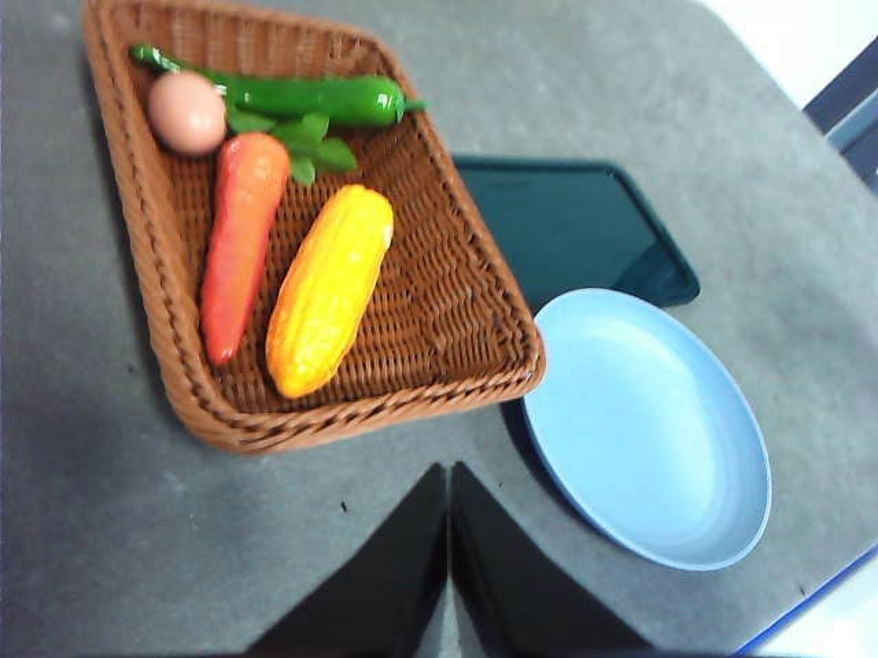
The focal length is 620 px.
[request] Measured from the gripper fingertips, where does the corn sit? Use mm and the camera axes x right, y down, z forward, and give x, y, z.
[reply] (-63, -51, 195)
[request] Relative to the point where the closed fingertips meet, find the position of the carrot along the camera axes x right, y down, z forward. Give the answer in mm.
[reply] (-109, -78, 205)
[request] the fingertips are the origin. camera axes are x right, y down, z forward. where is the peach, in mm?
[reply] (-148, -152, 228)
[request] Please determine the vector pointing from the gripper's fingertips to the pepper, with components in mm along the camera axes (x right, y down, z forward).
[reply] (-90, -179, 276)
